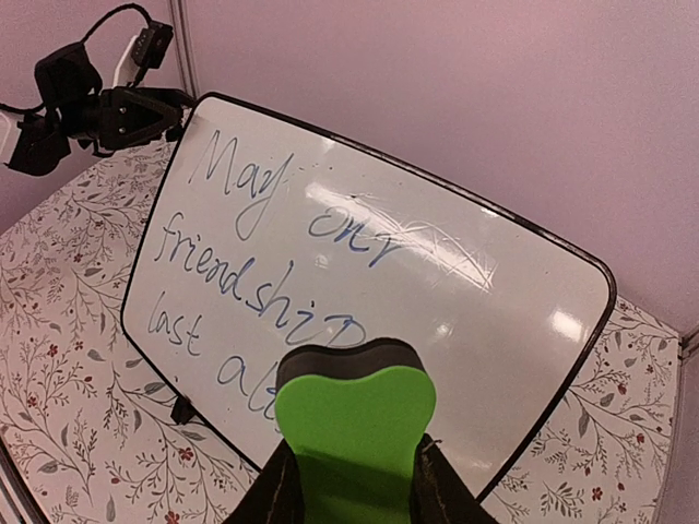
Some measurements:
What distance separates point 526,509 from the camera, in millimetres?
299 mm
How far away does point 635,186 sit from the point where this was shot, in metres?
0.396 m
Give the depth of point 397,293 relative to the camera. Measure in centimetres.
25.8 cm
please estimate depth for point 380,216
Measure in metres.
0.264 m
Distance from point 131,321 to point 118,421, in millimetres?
119 mm
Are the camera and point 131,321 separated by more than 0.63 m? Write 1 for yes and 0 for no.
0
